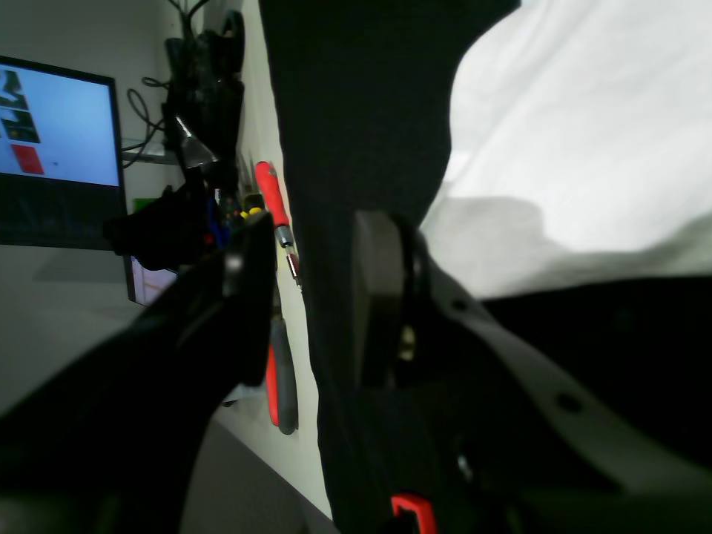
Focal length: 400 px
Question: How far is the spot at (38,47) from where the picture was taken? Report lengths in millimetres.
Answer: ~1355 mm

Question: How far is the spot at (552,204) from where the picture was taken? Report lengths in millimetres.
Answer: ~143 mm

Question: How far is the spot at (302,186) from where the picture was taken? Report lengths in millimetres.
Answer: ~341 mm

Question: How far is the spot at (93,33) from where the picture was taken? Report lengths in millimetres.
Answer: ~1430 mm

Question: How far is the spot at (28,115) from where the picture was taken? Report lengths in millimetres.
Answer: ~726 mm

